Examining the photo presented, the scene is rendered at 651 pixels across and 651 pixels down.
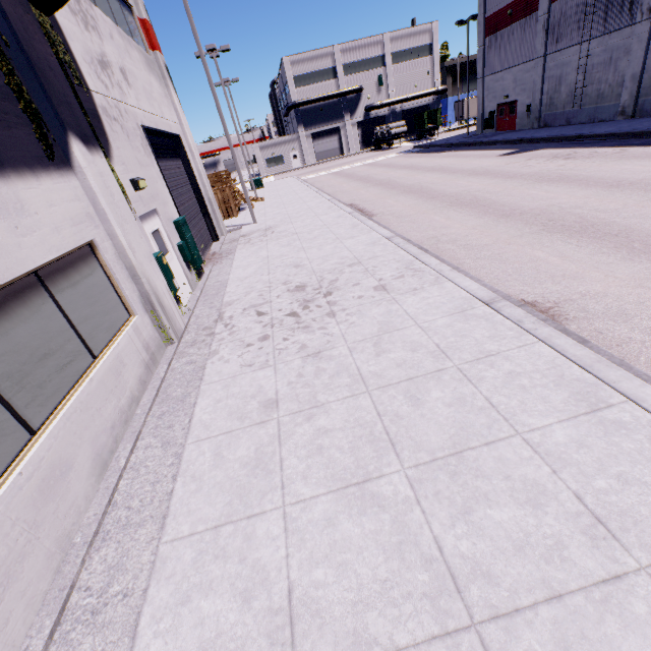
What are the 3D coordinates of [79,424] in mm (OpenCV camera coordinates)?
(-3042, 1228, 4031)

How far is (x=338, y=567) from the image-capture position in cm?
267

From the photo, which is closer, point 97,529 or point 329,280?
point 97,529

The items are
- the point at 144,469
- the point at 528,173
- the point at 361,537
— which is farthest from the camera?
the point at 528,173

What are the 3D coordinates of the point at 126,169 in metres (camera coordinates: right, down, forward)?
(-4.58, -3.59, 7.49)

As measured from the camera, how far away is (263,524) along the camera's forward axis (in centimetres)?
312

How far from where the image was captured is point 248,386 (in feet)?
16.6

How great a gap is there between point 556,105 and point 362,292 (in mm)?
30241

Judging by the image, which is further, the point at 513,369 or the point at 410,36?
the point at 410,36

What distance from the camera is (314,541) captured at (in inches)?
113

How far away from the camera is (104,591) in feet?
9.99

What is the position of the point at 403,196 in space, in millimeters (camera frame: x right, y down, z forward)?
(3900, -6449, 16312)

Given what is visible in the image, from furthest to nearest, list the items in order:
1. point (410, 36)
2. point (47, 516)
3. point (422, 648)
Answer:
point (410, 36)
point (47, 516)
point (422, 648)

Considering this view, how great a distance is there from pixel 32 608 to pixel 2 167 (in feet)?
15.6

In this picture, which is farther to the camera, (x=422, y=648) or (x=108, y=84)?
(x=108, y=84)

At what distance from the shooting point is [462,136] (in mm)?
36469

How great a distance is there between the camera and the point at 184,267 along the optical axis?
9.62 metres

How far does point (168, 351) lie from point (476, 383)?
5.90 m

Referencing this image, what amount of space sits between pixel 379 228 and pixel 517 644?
10547 millimetres

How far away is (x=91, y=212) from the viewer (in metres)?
5.57

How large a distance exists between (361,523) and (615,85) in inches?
1230

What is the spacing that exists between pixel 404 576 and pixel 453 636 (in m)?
0.44

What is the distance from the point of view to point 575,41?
22.9 metres
